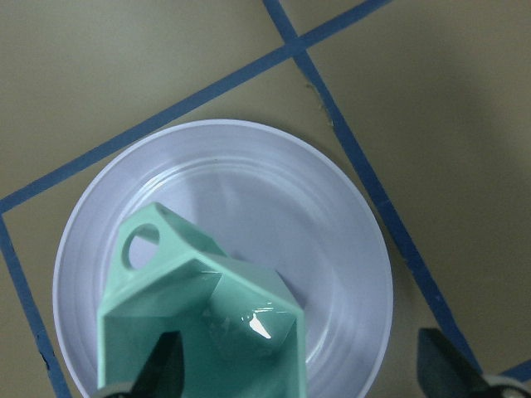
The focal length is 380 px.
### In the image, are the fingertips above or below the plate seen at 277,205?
Below.

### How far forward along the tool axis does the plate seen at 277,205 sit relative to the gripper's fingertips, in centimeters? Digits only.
8.3

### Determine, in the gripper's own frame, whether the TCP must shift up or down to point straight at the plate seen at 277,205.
up

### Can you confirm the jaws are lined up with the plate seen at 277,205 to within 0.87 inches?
No.

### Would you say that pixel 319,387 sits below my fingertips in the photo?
Yes.

